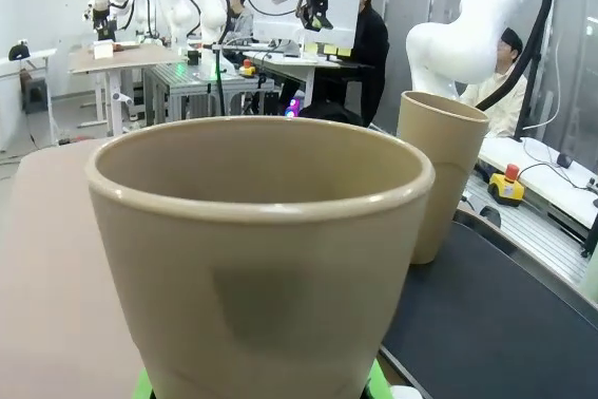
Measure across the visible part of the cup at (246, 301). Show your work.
Physical span ≈ 5.5 cm
Opposite edges: (120, 301), (397, 301)
Span in pixels = 397 - 120 = 277 px
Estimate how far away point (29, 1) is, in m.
3.209
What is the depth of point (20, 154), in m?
2.812
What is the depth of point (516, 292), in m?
0.337
